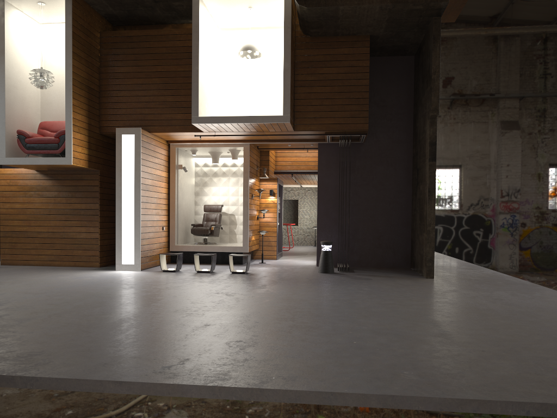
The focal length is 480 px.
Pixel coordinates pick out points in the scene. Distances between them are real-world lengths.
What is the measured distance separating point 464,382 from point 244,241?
879 cm

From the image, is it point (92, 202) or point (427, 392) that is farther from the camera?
point (92, 202)

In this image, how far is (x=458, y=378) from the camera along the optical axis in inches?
140

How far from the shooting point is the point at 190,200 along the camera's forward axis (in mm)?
13318

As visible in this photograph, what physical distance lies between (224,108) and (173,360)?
8487 millimetres

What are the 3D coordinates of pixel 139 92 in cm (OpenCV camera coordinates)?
(-312, -316, 1082)

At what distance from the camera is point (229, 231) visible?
44.9ft

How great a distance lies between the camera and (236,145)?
1188 cm

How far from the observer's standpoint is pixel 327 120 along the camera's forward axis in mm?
10354

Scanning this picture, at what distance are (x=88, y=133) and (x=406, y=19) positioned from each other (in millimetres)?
7006

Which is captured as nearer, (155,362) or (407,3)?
(155,362)

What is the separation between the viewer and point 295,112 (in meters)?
10.4

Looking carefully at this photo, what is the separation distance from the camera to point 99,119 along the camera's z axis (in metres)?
11.0

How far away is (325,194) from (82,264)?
5.94 meters

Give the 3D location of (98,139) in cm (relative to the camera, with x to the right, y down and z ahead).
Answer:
(-409, -212, 1094)

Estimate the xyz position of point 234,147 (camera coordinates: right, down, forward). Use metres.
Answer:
(-1.10, -2.12, 11.90)

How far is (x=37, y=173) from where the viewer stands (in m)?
11.2

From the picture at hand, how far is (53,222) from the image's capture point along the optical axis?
11.1 m

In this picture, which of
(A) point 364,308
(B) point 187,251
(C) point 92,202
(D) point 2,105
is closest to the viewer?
(A) point 364,308

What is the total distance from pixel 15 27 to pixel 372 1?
7458 mm

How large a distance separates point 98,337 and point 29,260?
776 centimetres

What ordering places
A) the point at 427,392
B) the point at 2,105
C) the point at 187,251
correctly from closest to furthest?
the point at 427,392 → the point at 2,105 → the point at 187,251

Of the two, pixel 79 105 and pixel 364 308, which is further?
pixel 79 105
